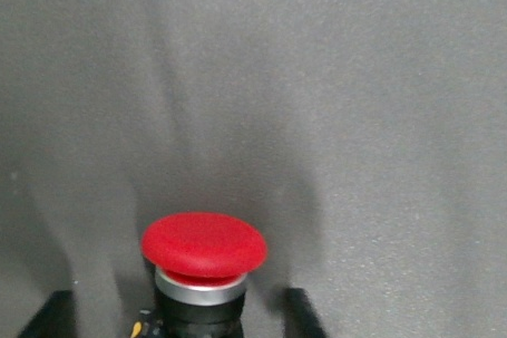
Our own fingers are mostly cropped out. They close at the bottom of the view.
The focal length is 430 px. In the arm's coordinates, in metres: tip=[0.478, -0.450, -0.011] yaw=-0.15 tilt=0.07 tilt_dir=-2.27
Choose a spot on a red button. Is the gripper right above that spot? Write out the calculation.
Red button: at (196, 302)
Where the gripper would land: (181, 324)
Gap right in the image ≈ 0.009 m
Gap up in the image ≈ 0.026 m
Image right, in the arm's axes = (cos(yaw), sin(yaw)) = (cos(-0.15), sin(-0.15)) = (0.989, -0.149)
Image up, in the arm's axes = (-sin(yaw), cos(yaw)) = (0.149, 0.989)
Move = gap right × image right + gap up × image up = 0.009 × (0.989, -0.149) + 0.026 × (0.149, 0.989) = (0.013, 0.024) m
Target = tip + move = (0.478, -0.450) + (0.013, 0.024) = (0.491, -0.426) m
Distance to move = √(0.013² + 0.024²) = 0.027 m
Lined up (within 0.02 m)? 0.027 ≥ 0.02, so no
